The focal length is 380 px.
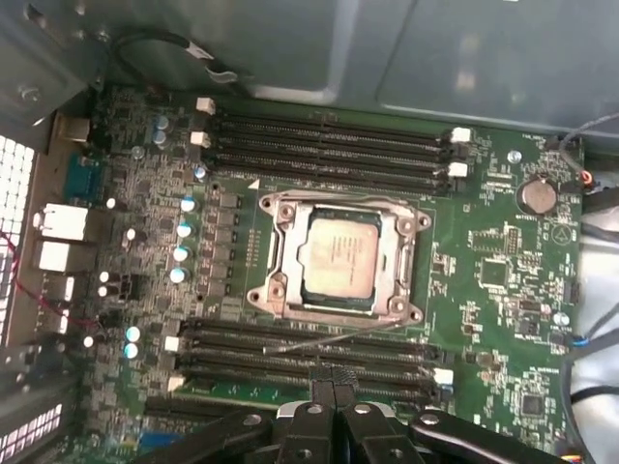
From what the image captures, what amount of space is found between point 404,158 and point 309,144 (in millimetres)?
59

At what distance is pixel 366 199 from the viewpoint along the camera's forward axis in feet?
0.751

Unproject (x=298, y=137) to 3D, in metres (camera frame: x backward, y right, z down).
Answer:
(-0.231, -0.007, -0.060)

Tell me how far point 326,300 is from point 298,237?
1.59 inches

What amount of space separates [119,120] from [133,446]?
0.195 metres

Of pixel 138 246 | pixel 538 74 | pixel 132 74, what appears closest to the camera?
pixel 538 74

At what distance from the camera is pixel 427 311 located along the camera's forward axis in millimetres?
228

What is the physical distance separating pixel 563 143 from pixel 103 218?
0.269 metres

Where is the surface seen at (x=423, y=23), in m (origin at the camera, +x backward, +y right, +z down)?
(-0.153, 0.046, -0.086)

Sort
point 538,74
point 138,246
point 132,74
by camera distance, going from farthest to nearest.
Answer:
point 138,246 > point 132,74 > point 538,74

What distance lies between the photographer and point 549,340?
0.226m

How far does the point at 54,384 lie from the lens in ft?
0.681

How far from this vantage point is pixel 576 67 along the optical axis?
0.169 m

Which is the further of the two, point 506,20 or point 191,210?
point 191,210

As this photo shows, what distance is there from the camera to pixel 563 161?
23.6 centimetres

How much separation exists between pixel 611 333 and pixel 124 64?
284 mm

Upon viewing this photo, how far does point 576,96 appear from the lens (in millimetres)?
192

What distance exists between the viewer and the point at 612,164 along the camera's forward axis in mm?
251

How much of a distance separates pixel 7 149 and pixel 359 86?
0.177 metres

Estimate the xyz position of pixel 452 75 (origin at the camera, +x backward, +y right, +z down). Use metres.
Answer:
(-0.188, 0.071, -0.080)

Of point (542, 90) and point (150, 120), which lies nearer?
point (542, 90)

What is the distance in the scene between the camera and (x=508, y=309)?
0.228m

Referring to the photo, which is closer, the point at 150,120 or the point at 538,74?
the point at 538,74
